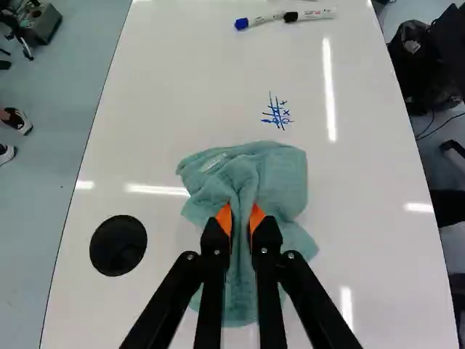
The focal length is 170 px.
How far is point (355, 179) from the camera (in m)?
0.29
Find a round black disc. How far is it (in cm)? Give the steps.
Position in the image: (118, 244)
Endpoints: (118, 215), (118, 275)
Size in the image = 275 − 215 = 60 px
Physical size ≈ 9.1 cm
Distance from the camera = focal length × physical size ÷ size in the image = 170 × 9.1 ÷ 60 = 25.8 cm
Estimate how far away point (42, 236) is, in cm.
94.5
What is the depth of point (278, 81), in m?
0.35
